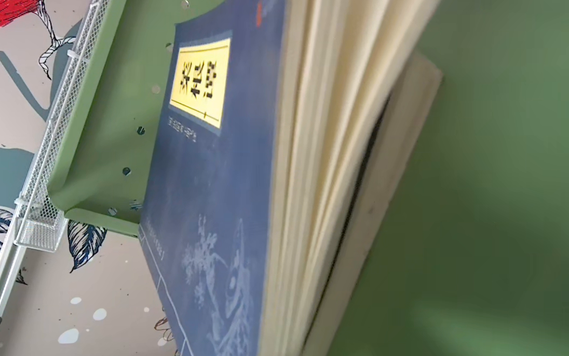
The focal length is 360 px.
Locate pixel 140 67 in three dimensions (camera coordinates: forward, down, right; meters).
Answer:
(0.251, -0.071, -0.101)

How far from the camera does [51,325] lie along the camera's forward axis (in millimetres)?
603

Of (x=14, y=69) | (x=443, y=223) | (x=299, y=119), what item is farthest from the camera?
(x=14, y=69)

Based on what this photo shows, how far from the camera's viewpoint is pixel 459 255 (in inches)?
3.93

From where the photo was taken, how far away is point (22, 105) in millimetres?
512

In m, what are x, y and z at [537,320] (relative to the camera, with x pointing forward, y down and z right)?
(0.082, 0.030, 0.056)

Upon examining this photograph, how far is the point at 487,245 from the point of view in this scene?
0.312ft

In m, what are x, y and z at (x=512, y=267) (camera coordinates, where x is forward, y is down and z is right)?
(0.089, 0.020, 0.054)

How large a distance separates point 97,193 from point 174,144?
0.087m

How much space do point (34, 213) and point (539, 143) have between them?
601 millimetres

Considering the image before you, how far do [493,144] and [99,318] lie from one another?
719mm

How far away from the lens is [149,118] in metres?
0.263

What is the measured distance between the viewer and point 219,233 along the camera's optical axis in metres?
0.129

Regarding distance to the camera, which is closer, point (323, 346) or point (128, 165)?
point (323, 346)

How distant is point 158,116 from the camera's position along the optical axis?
0.267 meters

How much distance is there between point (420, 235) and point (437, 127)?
3.2cm

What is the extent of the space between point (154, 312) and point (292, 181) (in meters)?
0.713

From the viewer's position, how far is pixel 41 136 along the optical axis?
20.91 inches

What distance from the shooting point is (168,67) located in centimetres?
26.3

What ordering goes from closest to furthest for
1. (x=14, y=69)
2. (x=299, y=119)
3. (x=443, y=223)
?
(x=299, y=119)
(x=443, y=223)
(x=14, y=69)

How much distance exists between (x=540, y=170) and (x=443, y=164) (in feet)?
0.084

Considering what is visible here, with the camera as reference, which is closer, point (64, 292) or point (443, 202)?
point (443, 202)

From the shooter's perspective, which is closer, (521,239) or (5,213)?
(521,239)
